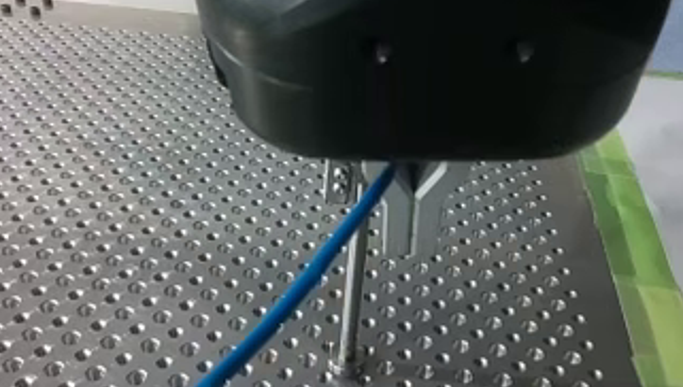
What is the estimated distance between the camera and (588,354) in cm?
34.4

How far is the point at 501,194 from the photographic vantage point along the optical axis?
18.29 inches

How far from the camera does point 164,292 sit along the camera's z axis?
0.36 meters

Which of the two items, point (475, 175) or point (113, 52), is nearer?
point (475, 175)

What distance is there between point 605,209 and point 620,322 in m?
0.12

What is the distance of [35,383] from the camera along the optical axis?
0.31m

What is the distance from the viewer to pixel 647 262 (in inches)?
16.26

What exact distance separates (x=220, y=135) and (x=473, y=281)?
0.765 ft

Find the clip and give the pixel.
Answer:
(337, 183)

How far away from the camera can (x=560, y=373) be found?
1.097 feet

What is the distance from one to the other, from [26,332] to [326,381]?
0.509 feet

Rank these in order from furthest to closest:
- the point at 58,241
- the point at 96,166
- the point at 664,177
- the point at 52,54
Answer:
the point at 52,54 → the point at 664,177 → the point at 96,166 → the point at 58,241

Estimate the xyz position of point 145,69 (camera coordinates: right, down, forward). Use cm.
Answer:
(-17.6, -11.2, 59.2)

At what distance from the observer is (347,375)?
1.057 feet

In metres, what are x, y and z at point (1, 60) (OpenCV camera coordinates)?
(-0.299, -0.117, 0.584)

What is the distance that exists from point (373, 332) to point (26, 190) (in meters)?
0.25

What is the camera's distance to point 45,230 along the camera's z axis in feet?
1.31

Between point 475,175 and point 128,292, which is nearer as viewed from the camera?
point 128,292
